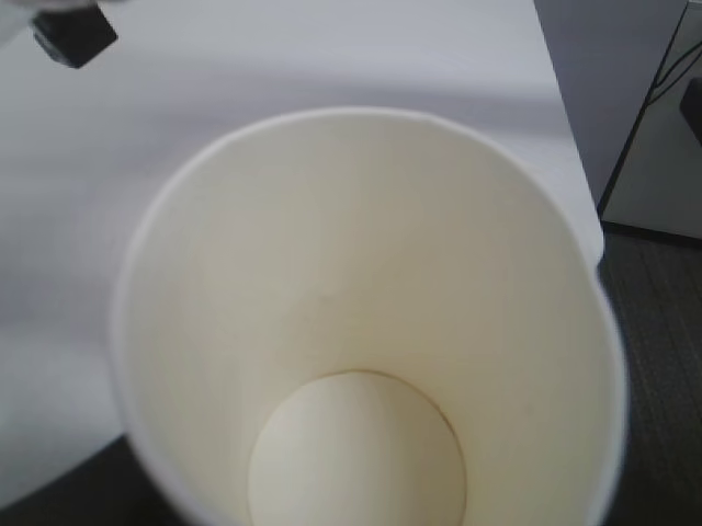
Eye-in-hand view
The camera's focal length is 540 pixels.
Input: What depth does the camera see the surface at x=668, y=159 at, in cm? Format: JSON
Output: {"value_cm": 109}
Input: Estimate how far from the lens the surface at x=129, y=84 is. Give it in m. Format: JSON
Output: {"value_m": 0.38}
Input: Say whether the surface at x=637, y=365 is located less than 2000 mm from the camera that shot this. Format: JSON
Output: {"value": true}
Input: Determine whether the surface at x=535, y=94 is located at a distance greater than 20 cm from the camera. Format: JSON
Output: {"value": true}
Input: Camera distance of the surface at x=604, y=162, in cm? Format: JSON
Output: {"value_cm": 111}
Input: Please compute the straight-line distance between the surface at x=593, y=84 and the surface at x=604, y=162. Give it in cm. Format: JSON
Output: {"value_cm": 19}
